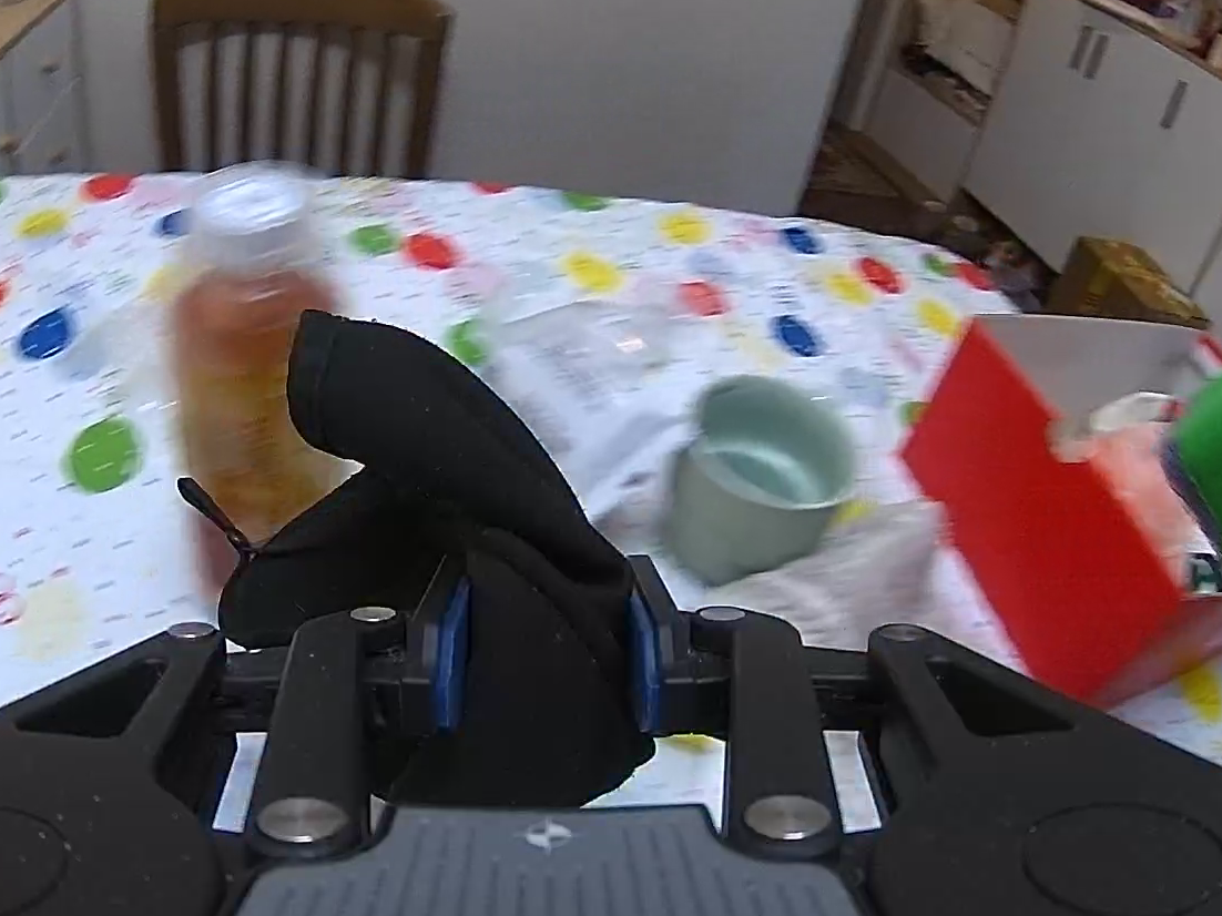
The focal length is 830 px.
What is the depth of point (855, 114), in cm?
312.1
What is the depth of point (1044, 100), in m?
2.17
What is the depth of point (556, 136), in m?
1.36
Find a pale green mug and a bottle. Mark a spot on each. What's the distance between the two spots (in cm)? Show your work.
Pale green mug: pixel (765, 510), depth ≈ 33.7 cm
Bottle: pixel (248, 291), depth ≈ 24.1 cm
Difference in the image plane ≈ 20.0 cm
Depth difference = 33.7 − 24.1 = 9.6 cm
Distance = √(difference in the image plane² + depth difference²) = √(20.0² + 9.6²) = 22.2 cm
